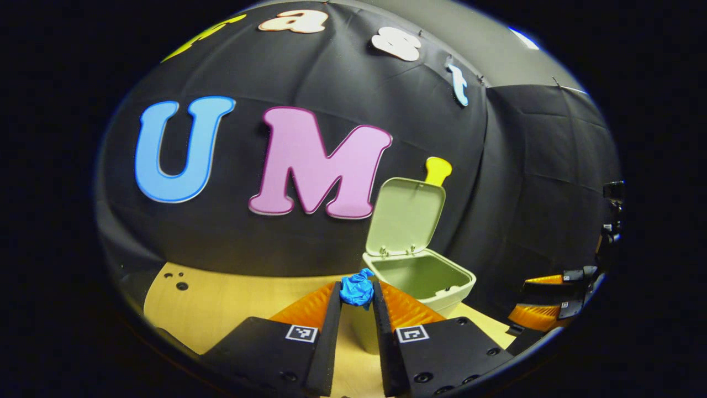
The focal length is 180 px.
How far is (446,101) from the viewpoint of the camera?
54.5 centimetres

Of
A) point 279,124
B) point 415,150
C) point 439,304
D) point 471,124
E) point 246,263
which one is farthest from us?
point 471,124

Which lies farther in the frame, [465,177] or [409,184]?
[465,177]

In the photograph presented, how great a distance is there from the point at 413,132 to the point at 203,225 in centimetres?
69.3

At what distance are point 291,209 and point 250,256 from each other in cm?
21.4

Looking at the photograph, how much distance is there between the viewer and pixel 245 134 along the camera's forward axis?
1.027ft

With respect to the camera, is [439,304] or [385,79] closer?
[439,304]

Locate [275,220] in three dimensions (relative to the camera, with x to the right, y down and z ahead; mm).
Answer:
(-202, 47, 420)

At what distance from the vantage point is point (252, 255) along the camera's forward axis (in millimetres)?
428

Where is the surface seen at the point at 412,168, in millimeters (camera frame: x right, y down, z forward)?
(192, -132, 550)

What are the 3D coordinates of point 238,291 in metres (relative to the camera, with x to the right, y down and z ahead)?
(-0.378, 0.321, 0.416)

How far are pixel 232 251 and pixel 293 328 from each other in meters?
0.466

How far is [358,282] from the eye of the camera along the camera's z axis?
130 millimetres

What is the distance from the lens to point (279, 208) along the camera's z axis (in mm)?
410

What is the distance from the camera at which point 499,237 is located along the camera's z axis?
67.3 centimetres

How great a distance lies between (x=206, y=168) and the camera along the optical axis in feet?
0.947

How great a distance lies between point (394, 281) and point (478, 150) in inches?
33.20

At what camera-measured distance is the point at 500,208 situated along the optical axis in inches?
26.99

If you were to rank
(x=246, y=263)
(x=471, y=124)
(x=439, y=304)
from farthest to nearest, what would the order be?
(x=471, y=124) > (x=246, y=263) > (x=439, y=304)

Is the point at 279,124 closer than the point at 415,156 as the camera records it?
Yes

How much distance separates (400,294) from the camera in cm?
10.9

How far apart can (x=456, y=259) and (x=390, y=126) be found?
0.866 meters

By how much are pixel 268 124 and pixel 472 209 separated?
100.1 cm
